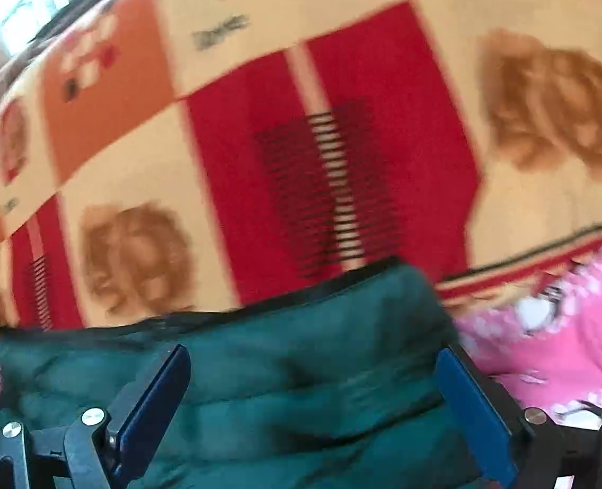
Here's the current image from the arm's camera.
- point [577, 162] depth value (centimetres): 22.6
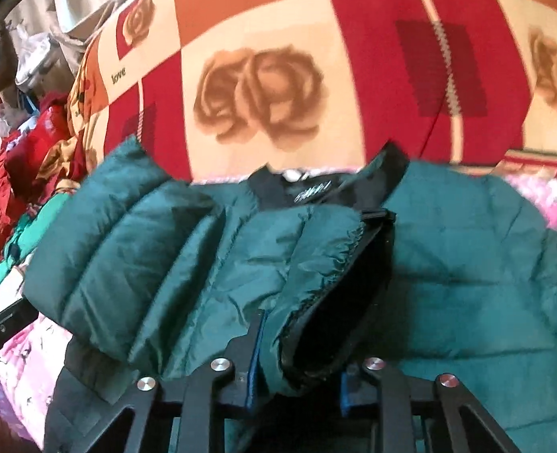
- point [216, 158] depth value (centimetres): 35.2
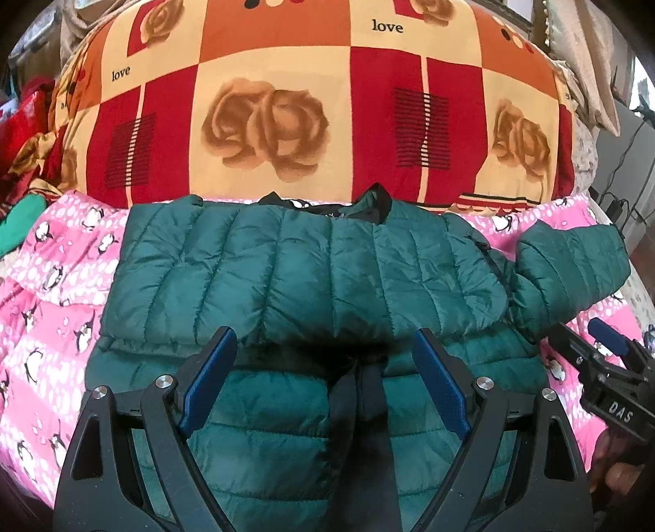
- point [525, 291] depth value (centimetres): 21.3
